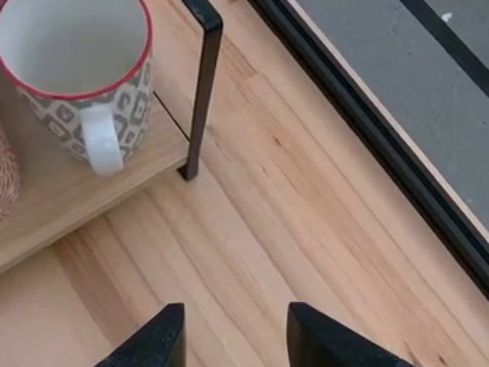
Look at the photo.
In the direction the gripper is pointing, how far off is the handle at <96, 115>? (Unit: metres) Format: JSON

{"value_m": 0.147}

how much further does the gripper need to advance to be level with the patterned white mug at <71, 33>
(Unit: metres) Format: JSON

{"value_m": 0.196}

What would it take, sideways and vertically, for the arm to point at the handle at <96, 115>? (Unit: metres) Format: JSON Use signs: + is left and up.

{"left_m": 0.065, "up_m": 0.036}

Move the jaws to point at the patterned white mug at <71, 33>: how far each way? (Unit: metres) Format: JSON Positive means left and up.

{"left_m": 0.088, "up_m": 0.079}

